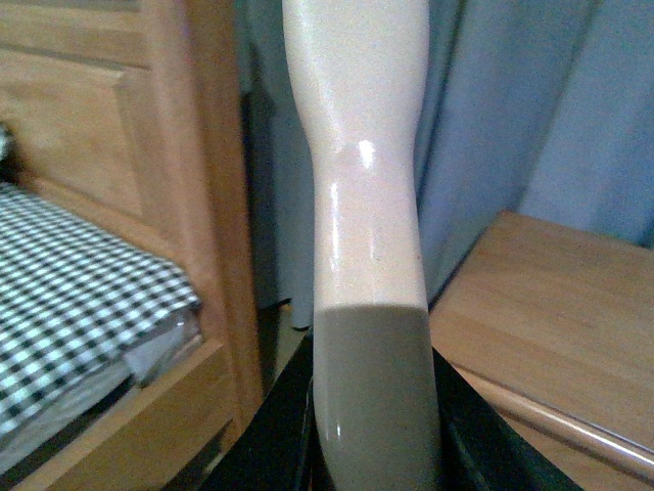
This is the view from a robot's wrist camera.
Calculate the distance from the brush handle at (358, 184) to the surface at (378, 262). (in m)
0.018 m.

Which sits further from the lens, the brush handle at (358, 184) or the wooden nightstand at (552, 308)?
The wooden nightstand.

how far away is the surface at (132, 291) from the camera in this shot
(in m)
0.455 m.

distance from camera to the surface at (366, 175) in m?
0.087 m.

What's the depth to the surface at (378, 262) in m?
0.080 m.

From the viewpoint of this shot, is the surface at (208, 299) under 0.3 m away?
No.

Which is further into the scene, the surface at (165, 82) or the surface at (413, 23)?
The surface at (165, 82).

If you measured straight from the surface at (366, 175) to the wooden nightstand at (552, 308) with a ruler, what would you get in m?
0.525 m.

